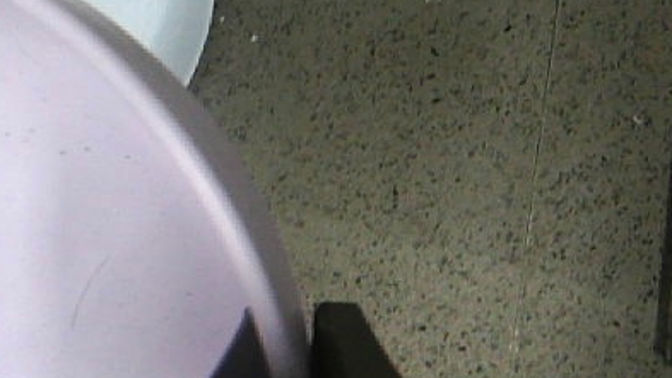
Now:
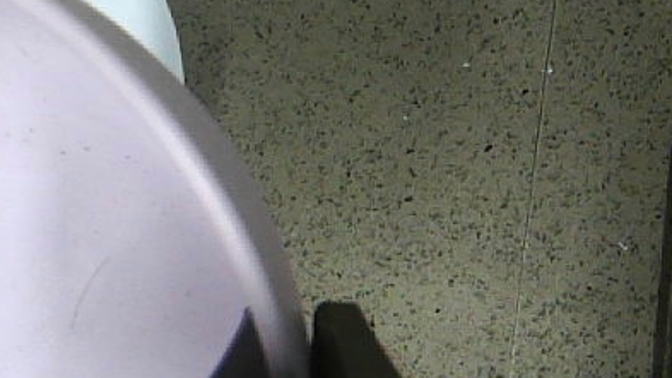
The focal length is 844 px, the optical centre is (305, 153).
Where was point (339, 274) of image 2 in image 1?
[364, 144]
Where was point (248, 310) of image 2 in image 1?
on the gripper
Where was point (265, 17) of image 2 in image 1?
out of view
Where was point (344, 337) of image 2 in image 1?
on the gripper
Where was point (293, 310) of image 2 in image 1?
on the gripper
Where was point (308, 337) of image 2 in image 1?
on the gripper
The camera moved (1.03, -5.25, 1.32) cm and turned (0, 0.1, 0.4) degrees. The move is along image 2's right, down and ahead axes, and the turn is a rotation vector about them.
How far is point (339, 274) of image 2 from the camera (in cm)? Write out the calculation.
Match in image 1: (364, 144)
Lens distortion: small
With the camera's turn undone = (364, 144) rotated by (0, -0.1, -0.4) degrees = (362, 144)
Shift in y = 144 − 274 = -130 px
Pixels from centre = 144 − 153 = -9 px
Depth = (focal length × move down − pixels from centre × move ahead) / shift = (844 × (-5.25) − (-9) × 1.32) / (-130) = (-4431 − (-11.88)) / (-130) = -4419.12 / (-130) = 34.0 cm
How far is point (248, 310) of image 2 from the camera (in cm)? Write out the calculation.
Match in image 1: it moves with the camera, so can't triangulate
Estimated depth ≈ 10.8 cm
